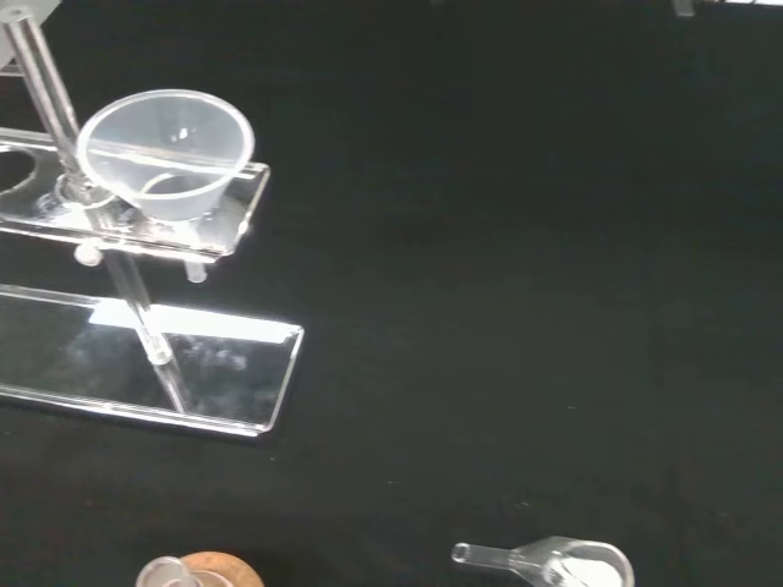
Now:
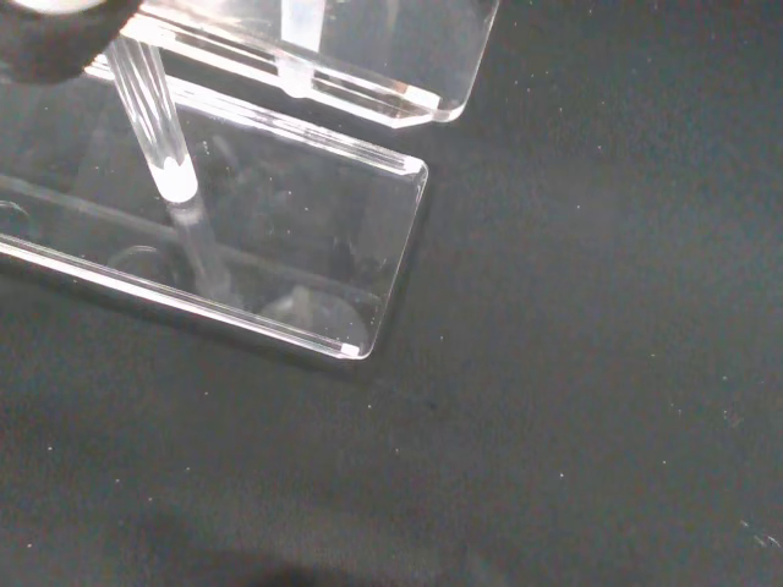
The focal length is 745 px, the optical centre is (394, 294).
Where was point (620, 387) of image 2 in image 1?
[423, 427]
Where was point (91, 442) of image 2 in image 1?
[111, 497]
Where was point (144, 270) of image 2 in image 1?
[141, 404]
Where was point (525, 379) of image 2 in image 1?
[365, 431]
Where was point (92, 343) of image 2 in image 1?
[112, 445]
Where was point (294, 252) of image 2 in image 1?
[226, 382]
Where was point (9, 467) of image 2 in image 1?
[64, 516]
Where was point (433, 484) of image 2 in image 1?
[311, 495]
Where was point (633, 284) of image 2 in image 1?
[428, 372]
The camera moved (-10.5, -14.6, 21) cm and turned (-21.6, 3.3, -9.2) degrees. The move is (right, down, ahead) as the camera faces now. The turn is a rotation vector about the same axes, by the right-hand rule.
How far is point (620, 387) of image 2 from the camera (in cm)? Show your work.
Same point in image 1: (423, 427)
Lens distortion: small
Without the rotation = (423, 427) rotated by (21.6, -3.3, 9.2) degrees = (381, 143)
Disparity in y = 143 − 387 = -244 px
Pixels from centre = 143 − 294 = -151 px
Depth = (focal length × move down − pixels from centre × move ahead) ÷ disparity = (745 × (-14.6) − (-151) × 21) ÷ (-244) = (-10877 − (-3171)) ÷ (-244) = -7706 ÷ (-244) = 31.6 cm
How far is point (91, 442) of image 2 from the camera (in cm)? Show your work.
Same point in image 1: (111, 497)
Lens distortion: small
Without the rotation = (111, 497) rotated by (21.6, -3.3, 9.2) degrees = (60, 162)
Disparity in y = 162 − 442 = -280 px
Pixels from centre = 162 − 294 = -132 px
Depth = (focal length × move down − pixels from centre × move ahead) ÷ disparity = (745 × (-14.6) − (-132) × 21) ÷ (-280) = (-10877 − (-2772)) ÷ (-280) = -8105 ÷ (-280) = 28.9 cm
